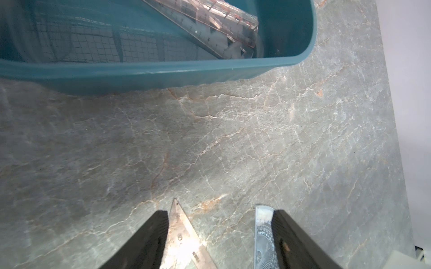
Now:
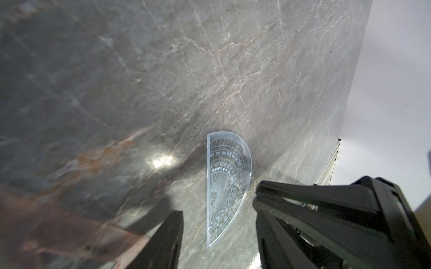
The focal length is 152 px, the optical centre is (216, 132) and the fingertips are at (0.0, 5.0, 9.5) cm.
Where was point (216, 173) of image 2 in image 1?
[260, 236]
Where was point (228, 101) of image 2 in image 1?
[267, 185]
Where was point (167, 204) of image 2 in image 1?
[228, 246]
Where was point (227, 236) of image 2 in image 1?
out of view
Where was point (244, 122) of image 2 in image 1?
[279, 200]
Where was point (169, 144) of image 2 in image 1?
[234, 205]
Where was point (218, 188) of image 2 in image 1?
[261, 249]
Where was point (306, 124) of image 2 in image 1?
[344, 213]
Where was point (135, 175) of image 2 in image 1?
[217, 218]
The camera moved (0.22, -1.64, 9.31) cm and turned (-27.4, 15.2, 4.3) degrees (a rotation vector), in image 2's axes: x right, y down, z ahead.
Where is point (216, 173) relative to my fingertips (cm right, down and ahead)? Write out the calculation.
Same point in image 1: (260, 236)
Lens distortion: small, but non-square pixels can throw off triangulation
Depth ≈ 12.0 cm
Right of the camera ≈ -0.1 cm
Down from the camera ≈ 3.1 cm
Offset = (right, down, depth) - fingertips = (-0.1, 3.1, 12.0) - (0.0, 5.0, 9.5) = (-0.1, -1.9, 2.5) cm
Is that point where the fingertips would close? no
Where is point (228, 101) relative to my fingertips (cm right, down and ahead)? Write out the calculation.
Same point in image 1: (267, 185)
Lens distortion: small
With the camera's turn undone = (267, 185) rotated by (27.4, -15.2, -4.3) degrees = (224, 107)
Parallax in y = 107 - 101 = 6 px, too small to triangulate
Depth ≈ 10.9 cm
Right of the camera = (x - centre x) * depth / focal length = (228 - 216) * 10.9 / 152 = 0.9 cm
Down from the camera = (y - centre y) * depth / focal length = (101 - 132) * 10.9 / 152 = -2.2 cm
Offset = (right, down, depth) - fingertips = (0.9, -2.2, 10.9) - (0.0, 5.0, 9.5) = (0.9, -7.2, 1.4) cm
Is that point where the fingertips would close? no
